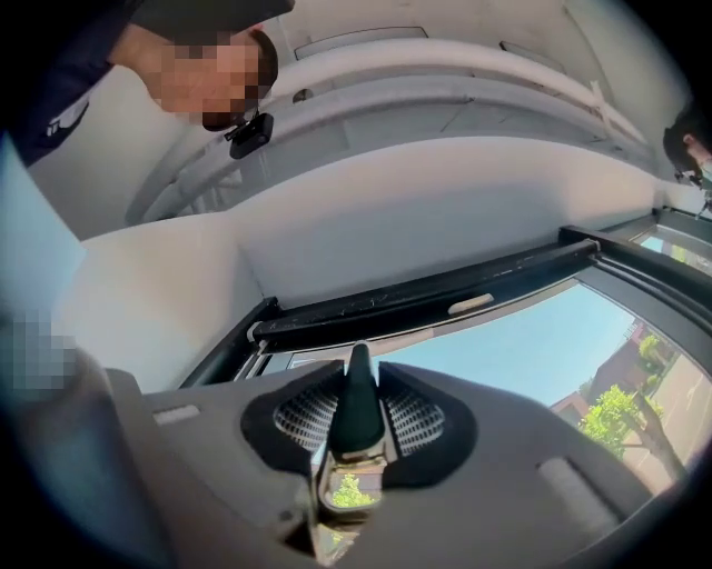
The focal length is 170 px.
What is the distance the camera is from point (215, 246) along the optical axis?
291 millimetres

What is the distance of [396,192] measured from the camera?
0.30 meters

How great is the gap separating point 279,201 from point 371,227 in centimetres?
20.2

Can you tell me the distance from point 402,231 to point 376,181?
11.1cm

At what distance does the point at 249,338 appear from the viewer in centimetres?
28.0

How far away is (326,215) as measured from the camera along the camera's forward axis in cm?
32.6

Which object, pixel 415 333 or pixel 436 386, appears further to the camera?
pixel 415 333

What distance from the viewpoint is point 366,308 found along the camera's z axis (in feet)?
0.85

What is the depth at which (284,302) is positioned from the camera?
41.1 cm

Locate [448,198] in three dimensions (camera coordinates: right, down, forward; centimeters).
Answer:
(18.5, -17.4, 29.6)

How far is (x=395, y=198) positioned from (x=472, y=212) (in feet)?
0.56

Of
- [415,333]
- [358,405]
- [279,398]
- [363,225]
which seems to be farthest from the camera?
[363,225]

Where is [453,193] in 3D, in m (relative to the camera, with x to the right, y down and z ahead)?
(0.195, -0.184, 0.292)

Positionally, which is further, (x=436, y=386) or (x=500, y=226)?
(x=500, y=226)

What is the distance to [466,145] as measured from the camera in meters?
0.25

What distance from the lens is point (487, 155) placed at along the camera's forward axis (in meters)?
0.25

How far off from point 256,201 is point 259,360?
0.33 m

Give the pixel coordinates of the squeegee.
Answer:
(357, 397)
